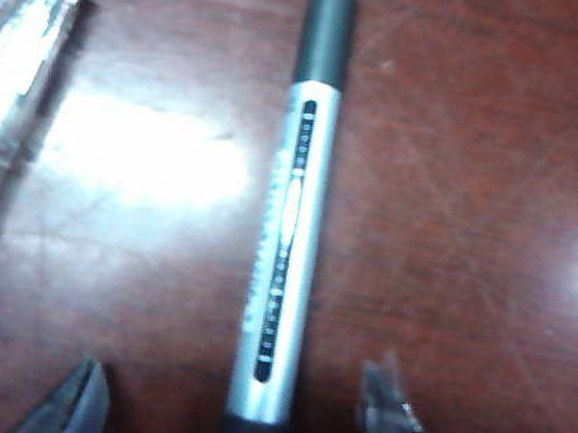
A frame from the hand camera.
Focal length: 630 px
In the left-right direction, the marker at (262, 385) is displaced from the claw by 0.5 centimeters right.
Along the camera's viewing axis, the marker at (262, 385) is 9.4 centimeters out.
